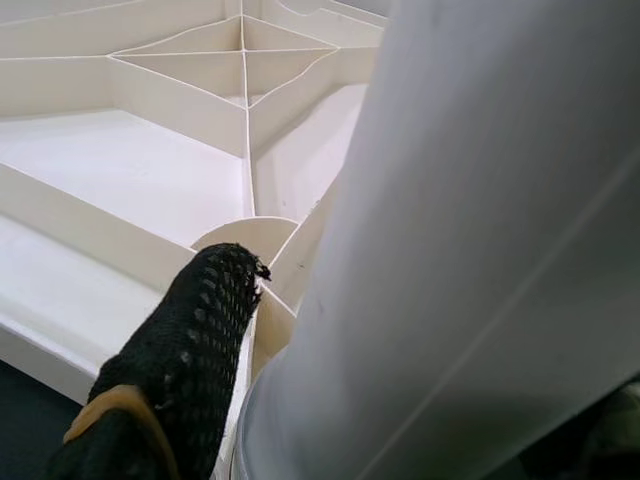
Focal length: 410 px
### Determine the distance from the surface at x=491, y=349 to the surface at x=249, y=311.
5.1 centimeters

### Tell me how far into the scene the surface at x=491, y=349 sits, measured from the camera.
6.2 centimeters

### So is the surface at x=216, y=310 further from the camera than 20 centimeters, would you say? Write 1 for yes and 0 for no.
0

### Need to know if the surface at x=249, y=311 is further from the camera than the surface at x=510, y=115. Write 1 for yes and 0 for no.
1

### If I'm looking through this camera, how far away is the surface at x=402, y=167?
6.1 centimeters

